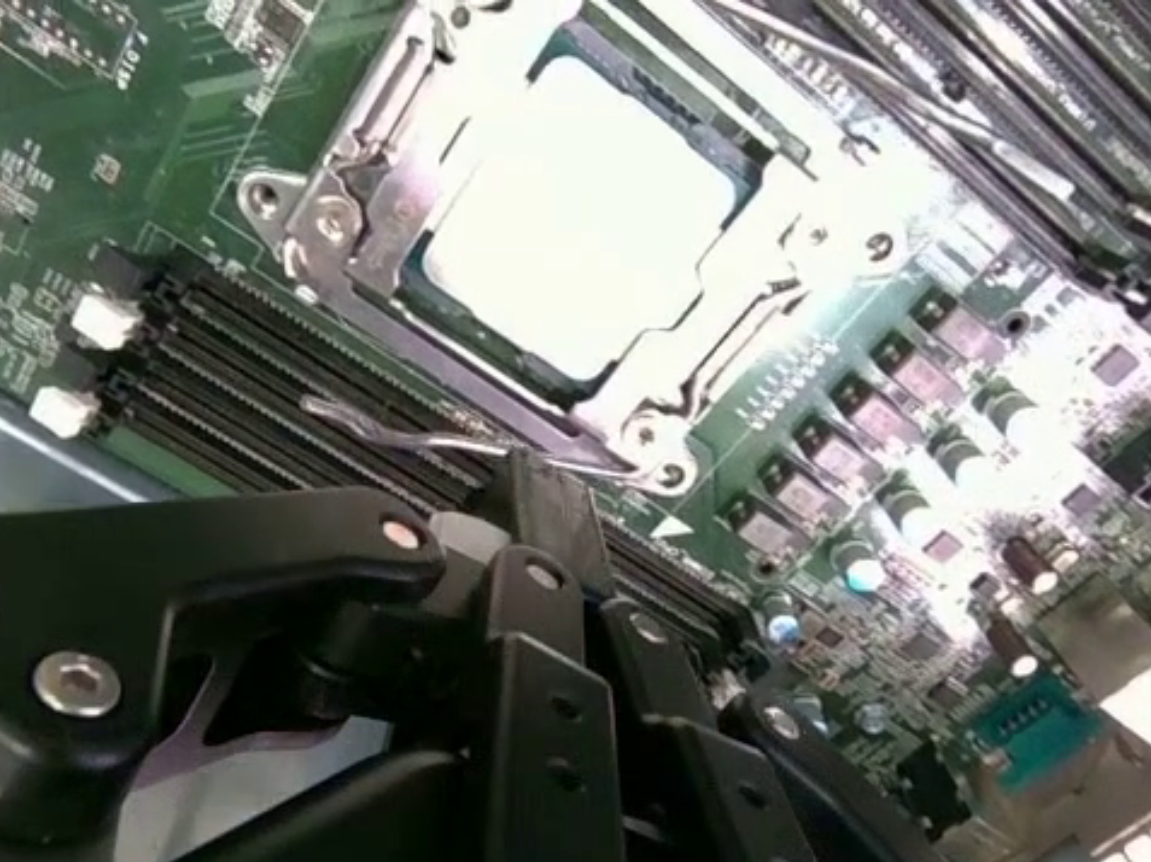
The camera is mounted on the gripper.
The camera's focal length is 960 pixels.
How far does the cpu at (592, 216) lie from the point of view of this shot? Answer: 16 centimetres
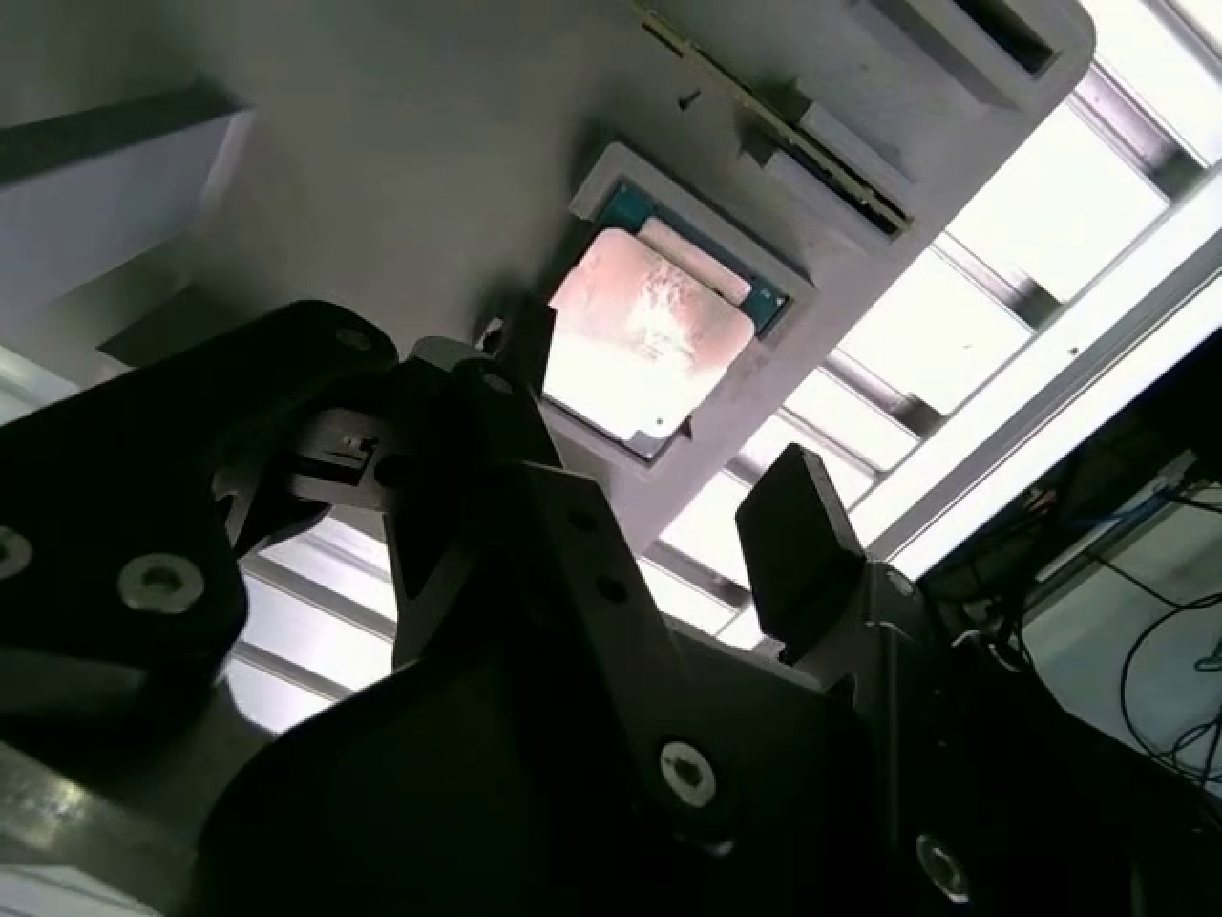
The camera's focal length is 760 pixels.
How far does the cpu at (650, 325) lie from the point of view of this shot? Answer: 17 centimetres
